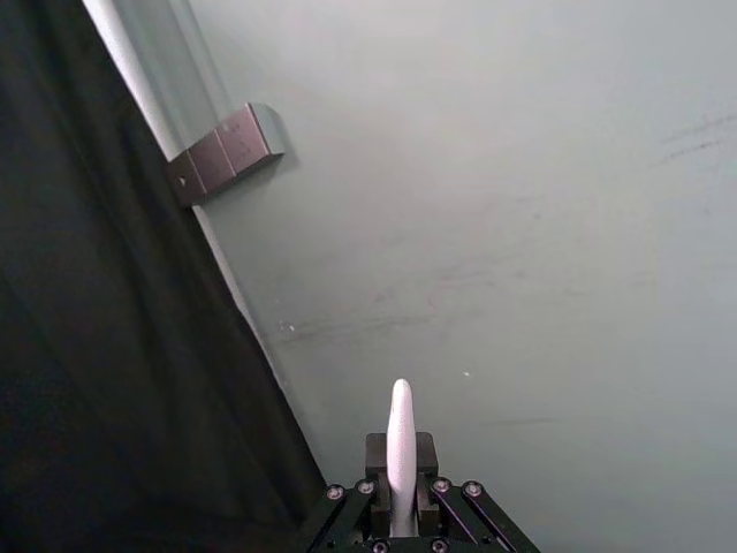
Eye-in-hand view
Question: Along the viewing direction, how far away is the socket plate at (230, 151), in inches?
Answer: 30.1 in

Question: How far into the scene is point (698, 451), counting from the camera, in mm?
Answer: 581 mm

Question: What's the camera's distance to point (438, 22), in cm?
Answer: 57.5 cm

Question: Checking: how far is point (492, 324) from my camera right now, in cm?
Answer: 67.0 cm

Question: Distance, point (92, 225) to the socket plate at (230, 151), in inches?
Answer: 11.6 in

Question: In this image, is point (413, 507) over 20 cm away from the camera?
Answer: nope

